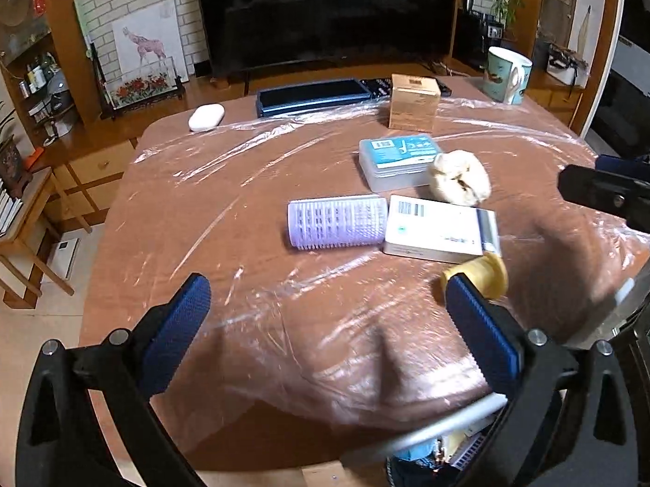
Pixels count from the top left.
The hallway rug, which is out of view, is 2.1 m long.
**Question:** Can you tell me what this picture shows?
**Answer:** A gripper's two blue-padded fingers reach toward a plastic-covered brown table holding a purple roller, some small boxes, a crumpled pale wad, a paper cup and other small items in a living room.

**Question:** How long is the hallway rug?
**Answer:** The hallway rug is 2.1 m long.

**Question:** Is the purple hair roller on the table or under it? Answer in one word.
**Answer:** On

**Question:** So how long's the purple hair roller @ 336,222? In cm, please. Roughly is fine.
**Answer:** It's about 7 cm long.

